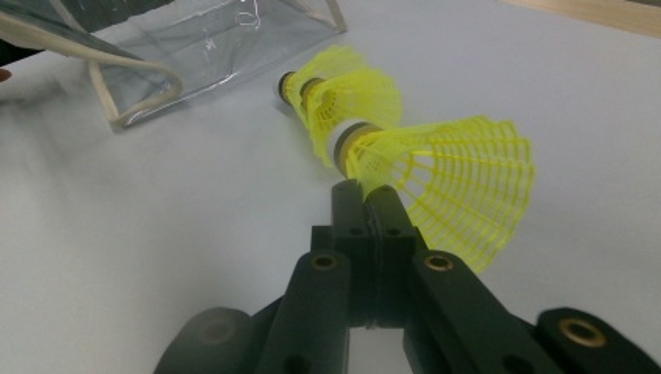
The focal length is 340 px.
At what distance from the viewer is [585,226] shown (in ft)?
0.58

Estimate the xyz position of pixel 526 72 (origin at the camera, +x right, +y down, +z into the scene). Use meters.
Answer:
(0.155, -0.090, 0.266)

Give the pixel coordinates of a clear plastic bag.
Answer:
[194,39]

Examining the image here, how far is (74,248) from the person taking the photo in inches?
8.59

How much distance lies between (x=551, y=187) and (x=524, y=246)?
0.151ft

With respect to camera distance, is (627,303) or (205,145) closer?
(627,303)

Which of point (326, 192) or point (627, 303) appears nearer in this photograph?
point (627, 303)

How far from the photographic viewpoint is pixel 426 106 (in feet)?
0.85

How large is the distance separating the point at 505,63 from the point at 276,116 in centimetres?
19.4

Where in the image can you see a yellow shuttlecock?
[445,167]

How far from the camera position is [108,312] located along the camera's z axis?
185 millimetres

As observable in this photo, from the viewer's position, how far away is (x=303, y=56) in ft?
1.10

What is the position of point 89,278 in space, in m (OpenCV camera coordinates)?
(-0.144, 0.055, 0.201)

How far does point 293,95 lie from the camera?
0.24 meters

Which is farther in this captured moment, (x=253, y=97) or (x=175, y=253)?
(x=253, y=97)

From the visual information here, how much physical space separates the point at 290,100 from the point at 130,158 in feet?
0.46

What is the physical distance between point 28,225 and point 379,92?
262 mm

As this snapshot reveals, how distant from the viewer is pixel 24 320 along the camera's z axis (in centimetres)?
19.0

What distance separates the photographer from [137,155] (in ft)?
0.89
